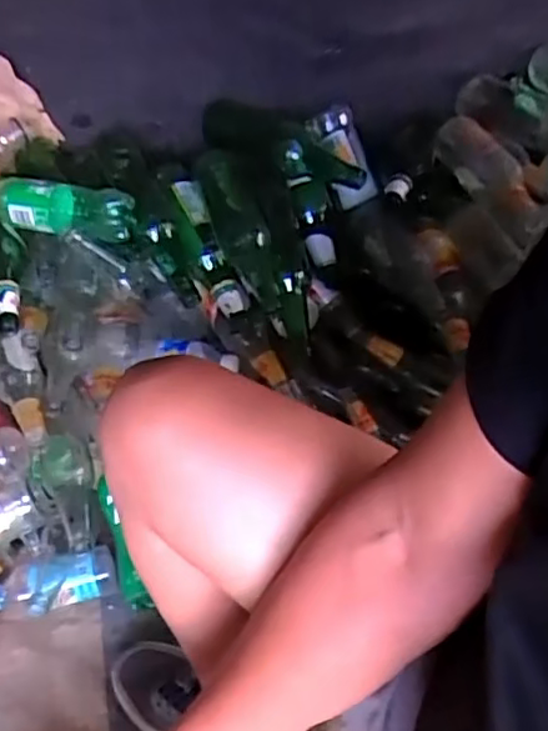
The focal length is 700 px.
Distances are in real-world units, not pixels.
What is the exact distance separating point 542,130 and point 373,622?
839 mm

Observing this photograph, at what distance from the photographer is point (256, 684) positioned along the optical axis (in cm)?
42.2

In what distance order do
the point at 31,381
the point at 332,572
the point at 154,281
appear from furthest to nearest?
the point at 154,281, the point at 31,381, the point at 332,572

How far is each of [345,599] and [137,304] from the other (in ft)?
2.16

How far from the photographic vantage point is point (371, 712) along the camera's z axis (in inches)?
18.54

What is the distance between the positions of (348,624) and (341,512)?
0.211 ft

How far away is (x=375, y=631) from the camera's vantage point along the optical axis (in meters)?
0.40

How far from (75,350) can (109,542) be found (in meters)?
0.27

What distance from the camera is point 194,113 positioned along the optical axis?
1.08 metres

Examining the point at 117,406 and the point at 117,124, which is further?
the point at 117,124

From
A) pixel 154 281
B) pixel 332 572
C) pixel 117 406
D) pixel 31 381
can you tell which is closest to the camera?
pixel 332 572

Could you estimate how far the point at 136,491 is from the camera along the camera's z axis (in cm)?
48.6

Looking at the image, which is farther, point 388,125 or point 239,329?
point 388,125

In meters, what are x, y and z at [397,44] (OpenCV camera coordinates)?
(0.164, -0.429, 1.016)

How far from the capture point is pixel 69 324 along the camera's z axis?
0.97 metres

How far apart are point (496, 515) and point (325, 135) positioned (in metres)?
0.82

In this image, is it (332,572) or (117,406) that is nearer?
(332,572)

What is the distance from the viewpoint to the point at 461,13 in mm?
1033

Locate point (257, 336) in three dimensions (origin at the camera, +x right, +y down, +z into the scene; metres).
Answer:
(-0.023, -0.037, 0.960)

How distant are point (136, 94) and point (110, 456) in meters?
0.71

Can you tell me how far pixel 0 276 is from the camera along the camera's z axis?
895 mm

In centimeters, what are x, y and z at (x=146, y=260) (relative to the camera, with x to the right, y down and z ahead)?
(-17.0, -13.7, 94.3)

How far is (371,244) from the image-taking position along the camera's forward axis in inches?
39.07
